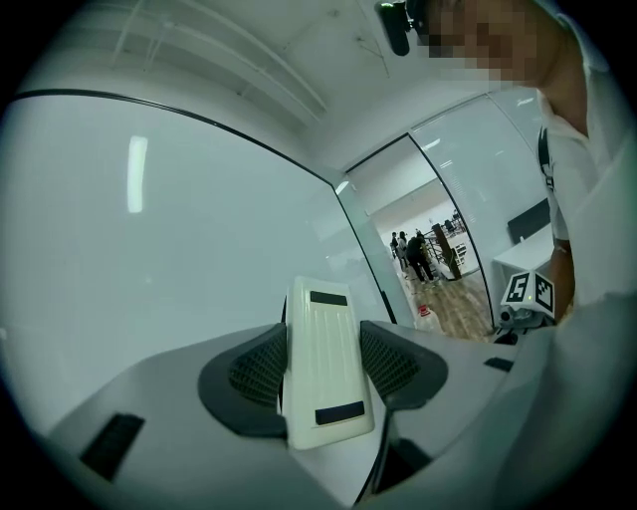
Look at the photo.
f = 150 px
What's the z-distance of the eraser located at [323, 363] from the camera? The camera is 0.081 m from the eraser located at [323, 363].
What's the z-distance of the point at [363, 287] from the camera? The camera is 0.510 m from the point at [363, 287].
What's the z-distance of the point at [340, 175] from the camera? The camera is 1.612 m from the point at [340, 175].
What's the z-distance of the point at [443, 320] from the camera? The camera is 1.656 m from the point at [443, 320].
